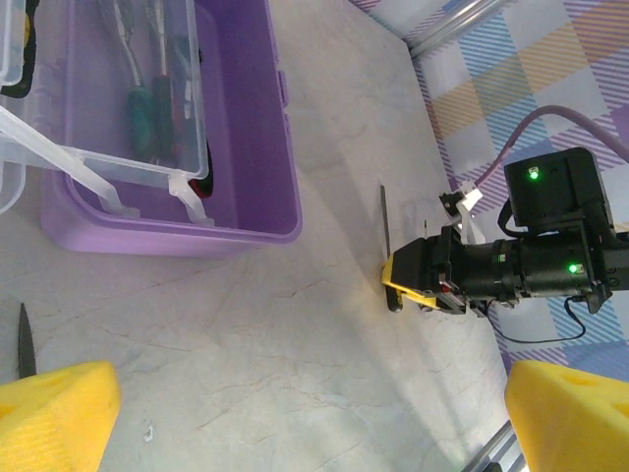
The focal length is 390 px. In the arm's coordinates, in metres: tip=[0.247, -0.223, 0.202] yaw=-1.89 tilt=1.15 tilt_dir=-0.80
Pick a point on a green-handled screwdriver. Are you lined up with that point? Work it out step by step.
Green-handled screwdriver: pixel (142, 112)
Going straight down, the gripper lands at: (68, 417)
Offset right in the image ≈ -0.011 m, ignoring height (the point only appears right of the landing spot because of the viewpoint)
Offset up in the image ≈ 0.195 m
Image right, in the arm's axes = (cos(yaw), sin(yaw)) = (cos(-1.89), sin(-1.89)) = (-0.314, -0.949)
Image up, in the arm's axes = (-sin(yaw), cos(yaw)) = (0.949, -0.314)
Move = offset right * image right + offset up * image up = -0.011 * (-0.314, -0.949) + 0.195 * (0.949, -0.314) = (0.189, -0.051) m
New position = tip + move = (0.247, -0.223) + (0.189, -0.051) = (0.436, -0.274) m
Length of the move = sqrt(0.189^2 + (-0.051)^2) = 0.196 m
Lined up (within 0.02 m)? 0.196 >= 0.02, so no
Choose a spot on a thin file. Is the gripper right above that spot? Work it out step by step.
Thin file: pixel (385, 221)
Going straight down, the gripper lands at: (68, 417)
Offset right in the image ≈ 0.309 m
Offset up in the image ≈ 0.241 m
Image right, in the arm's axes = (cos(yaw), sin(yaw)) = (cos(-1.89), sin(-1.89)) = (-0.314, -0.949)
Image up, in the arm's axes = (-sin(yaw), cos(yaw)) = (0.949, -0.314)
Move = offset right * image right + offset up * image up = 0.309 * (-0.314, -0.949) + 0.241 * (0.949, -0.314) = (0.132, -0.369) m
New position = tip + move = (0.247, -0.223) + (0.132, -0.369) = (0.379, -0.592) m
Length of the move = sqrt(0.132^2 + (-0.369)^2) = 0.392 m
Lined up (within 0.02 m)? 0.392 >= 0.02, so no
